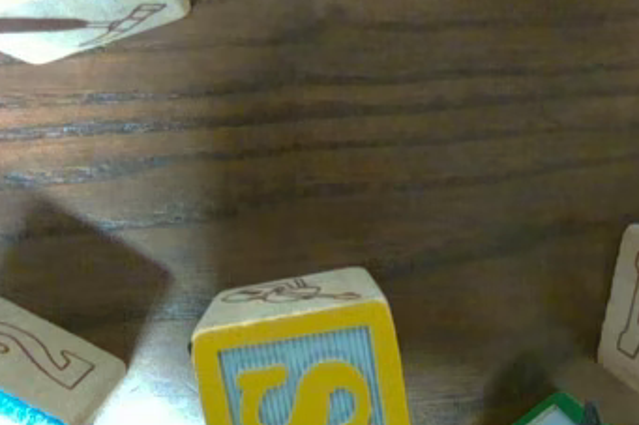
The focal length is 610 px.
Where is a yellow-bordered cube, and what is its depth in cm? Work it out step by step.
Location: (295, 337)
Edge pixels: (205, 408), (399, 369)
Apparent size = sqrt((399 - 205)**2 + (408 - 369)**2) = 198 px
Actual size ~ 2.9 cm
Distance = focal length * actual size / apparent size = 610 * 2.9 / 198 = 8.9 cm
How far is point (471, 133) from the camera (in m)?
0.116
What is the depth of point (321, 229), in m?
0.116
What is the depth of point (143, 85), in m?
0.108
